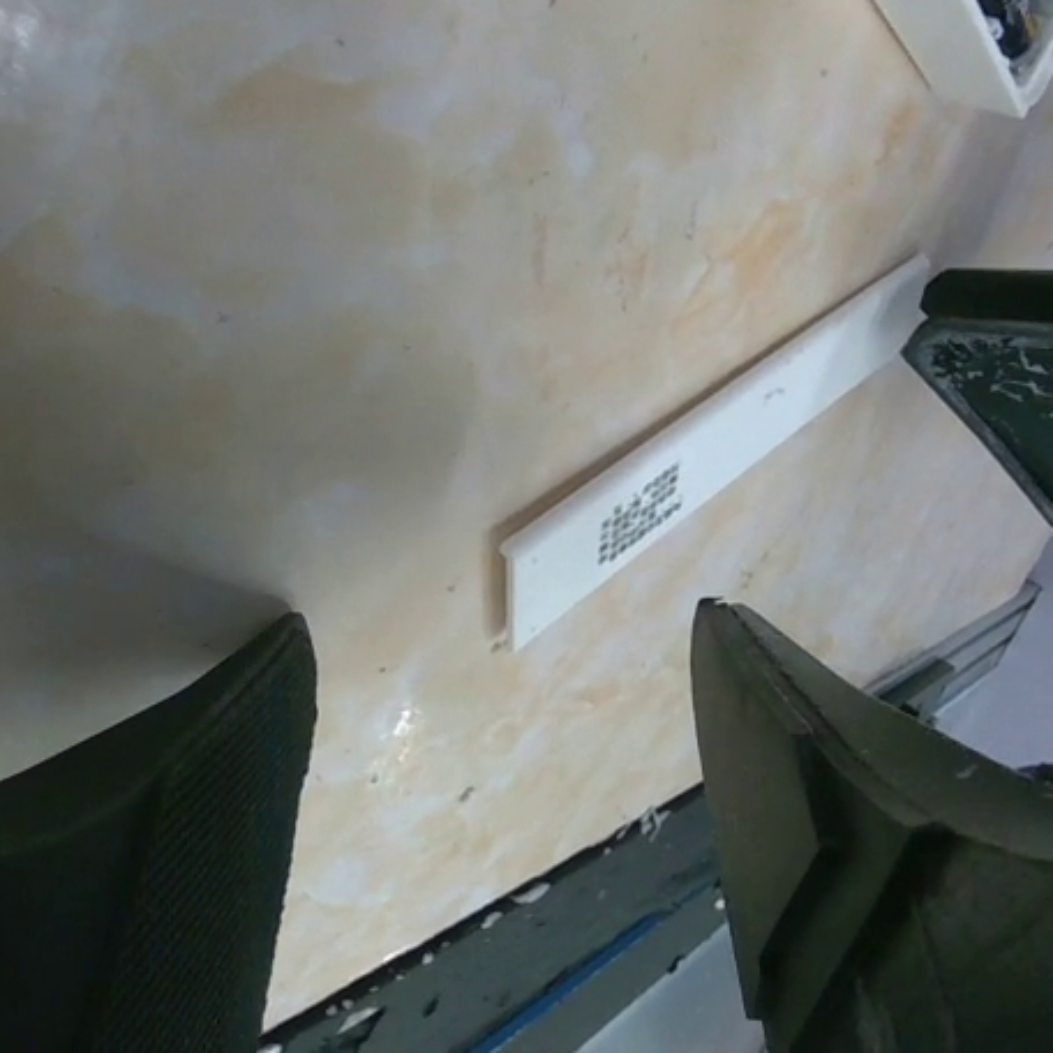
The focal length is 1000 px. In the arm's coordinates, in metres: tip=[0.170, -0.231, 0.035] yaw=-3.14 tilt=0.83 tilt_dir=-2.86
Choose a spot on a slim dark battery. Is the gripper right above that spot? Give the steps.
Slim dark battery: pixel (1005, 12)
Spot straight below the gripper: (409, 556)
Error right in the image ~ 0.121 m
Error up in the image ~ 0.067 m
Image right, in the arm's axes = (cos(yaw), sin(yaw)) = (cos(-3.14), sin(-3.14)) = (-1.000, -0.002)
Image up, in the arm's axes = (-sin(yaw), cos(yaw)) = (0.002, -1.000)
Move = error right * image right + error up * image up = 0.121 * (-1.000, -0.002) + 0.067 * (0.002, -1.000) = (-0.121, -0.067) m
Goal = tip + move = (0.170, -0.231) + (-0.121, -0.067) = (0.049, -0.298) m
Length of the move = sqrt((-0.121)**2 + (-0.067)**2) = 0.138 m
Lined up (within 0.02 m)? 0.138 >= 0.02, so no
